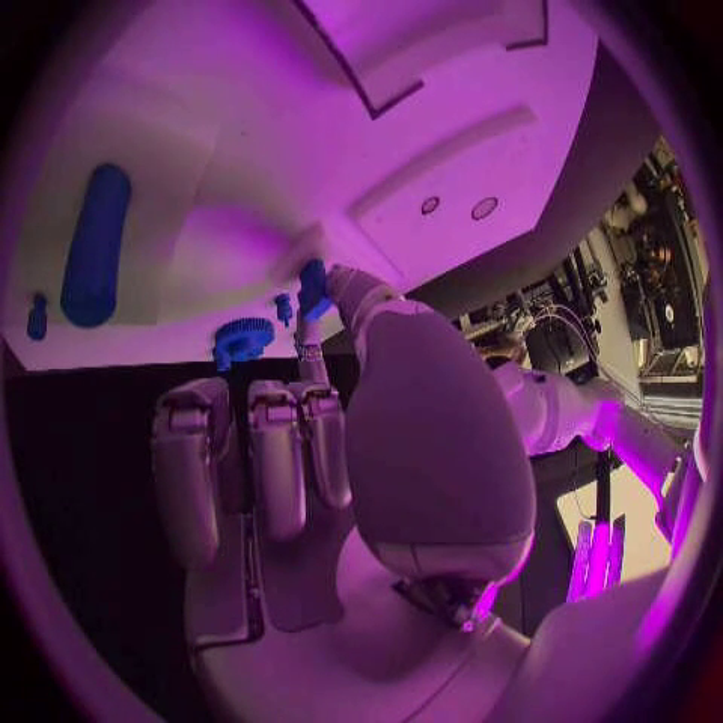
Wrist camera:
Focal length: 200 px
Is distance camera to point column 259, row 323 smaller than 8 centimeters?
No

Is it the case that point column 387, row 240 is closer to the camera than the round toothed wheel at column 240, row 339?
Yes

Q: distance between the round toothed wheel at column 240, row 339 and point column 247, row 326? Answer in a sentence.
Measured in 3D, the distance from the round toothed wheel at column 240, row 339 to point column 247, row 326 is 1.6 centimeters.

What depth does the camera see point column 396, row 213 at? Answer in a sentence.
Looking through the camera, point column 396, row 213 is about 10.8 centimeters away.

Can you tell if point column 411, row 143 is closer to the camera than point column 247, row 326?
Yes

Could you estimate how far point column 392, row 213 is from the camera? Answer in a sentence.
The distance from the camera to point column 392, row 213 comes out to 10.7 centimeters.

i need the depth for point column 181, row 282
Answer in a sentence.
Point column 181, row 282 has a depth from the camera of 9.5 centimeters.

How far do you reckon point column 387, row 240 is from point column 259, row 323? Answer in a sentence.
The distance from point column 387, row 240 to point column 259, row 323 is 13.0 centimeters.

